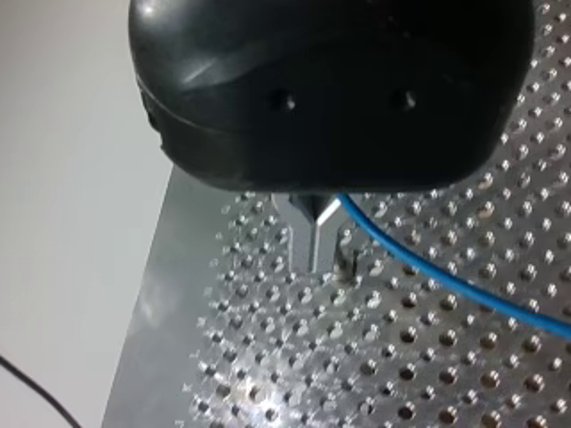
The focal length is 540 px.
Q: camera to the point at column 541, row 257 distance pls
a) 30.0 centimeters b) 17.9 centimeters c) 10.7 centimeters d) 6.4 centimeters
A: a
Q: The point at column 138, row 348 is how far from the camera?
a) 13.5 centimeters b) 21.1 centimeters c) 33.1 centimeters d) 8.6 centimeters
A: c
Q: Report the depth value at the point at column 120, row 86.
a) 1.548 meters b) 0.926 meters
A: a
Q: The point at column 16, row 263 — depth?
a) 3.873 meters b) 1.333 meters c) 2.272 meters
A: b
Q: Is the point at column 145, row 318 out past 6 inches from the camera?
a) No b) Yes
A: b
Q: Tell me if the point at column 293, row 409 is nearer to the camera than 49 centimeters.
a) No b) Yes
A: b
